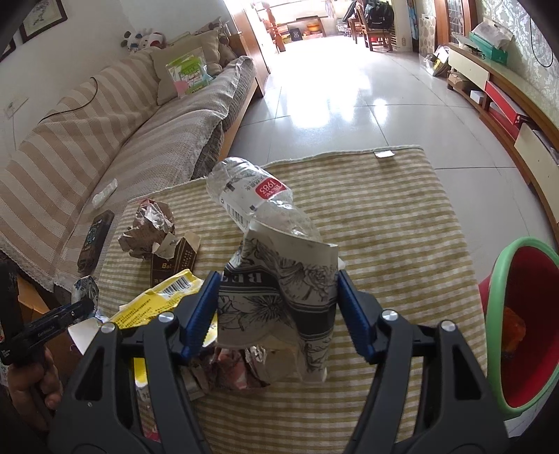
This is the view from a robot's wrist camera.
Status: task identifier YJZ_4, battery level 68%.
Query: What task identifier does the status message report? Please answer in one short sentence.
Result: The reported task identifier is YJZ_4.
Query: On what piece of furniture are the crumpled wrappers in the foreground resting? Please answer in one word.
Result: Table
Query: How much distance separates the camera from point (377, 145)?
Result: Approximately 0.89 metres
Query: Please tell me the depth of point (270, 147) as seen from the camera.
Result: Approximately 1.08 metres
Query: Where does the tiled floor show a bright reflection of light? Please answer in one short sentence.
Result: The floor shows a bright reflection towards the back of the room, near the top of the photo.
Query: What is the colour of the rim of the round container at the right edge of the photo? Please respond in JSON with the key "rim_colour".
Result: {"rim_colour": "green"}
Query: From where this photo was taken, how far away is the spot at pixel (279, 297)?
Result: Approximately 0.10 metres
